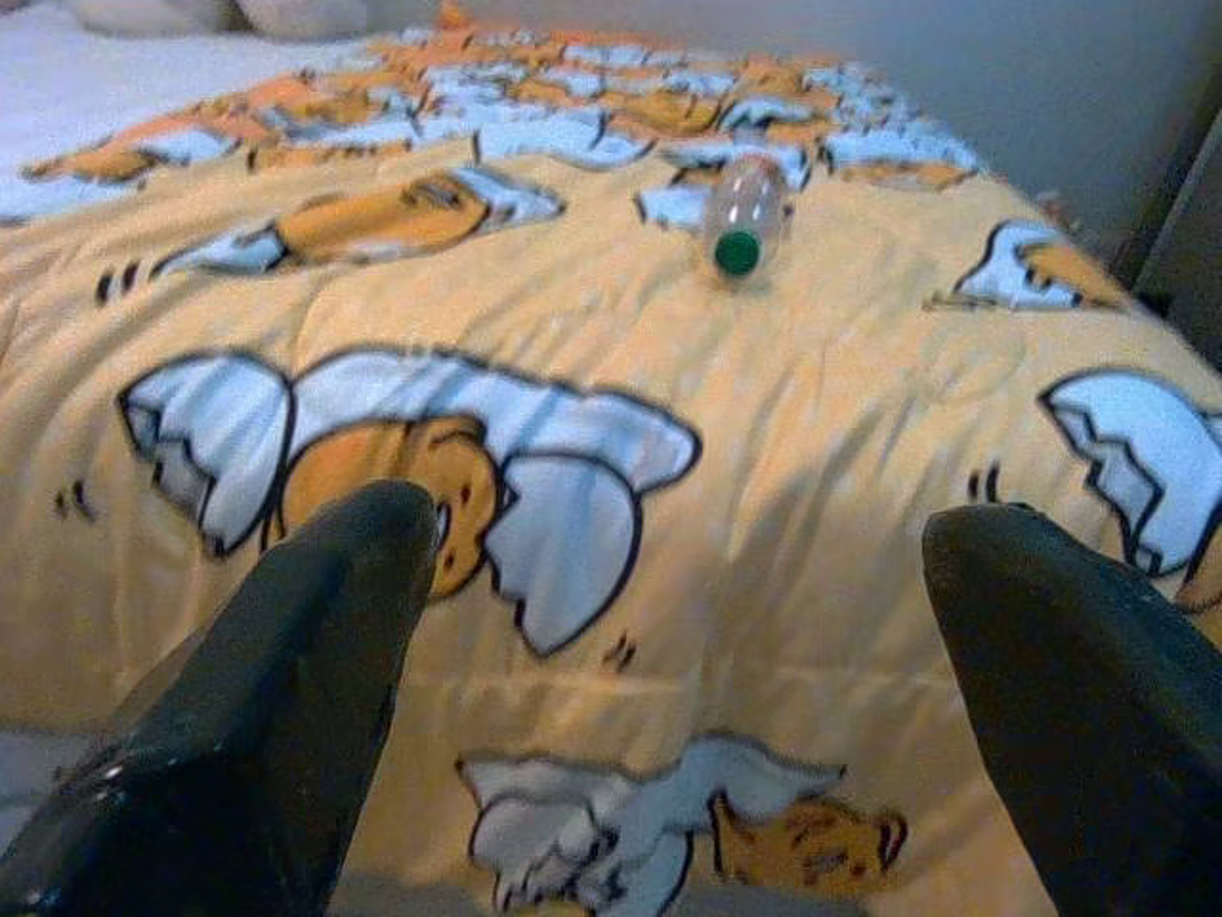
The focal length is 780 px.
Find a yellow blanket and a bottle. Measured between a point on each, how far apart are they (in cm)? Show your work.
Yellow blanket: at (405, 262), depth ~ 50.2 cm
Bottle: at (749, 209), depth ~ 51.2 cm
Difference in the image plane ~ 22.8 cm
Depth difference = 51.2 - 50.2 = 1.0 cm
Distance = sqrt(difference in the image plane**2 + depth difference**2) = sqrt(22.8**2 + 1.0**2) = 22.8 cm
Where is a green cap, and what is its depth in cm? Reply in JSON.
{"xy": [736, 256], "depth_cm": 47.7}
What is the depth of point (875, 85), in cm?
109.3
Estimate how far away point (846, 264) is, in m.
0.52
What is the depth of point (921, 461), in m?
0.40
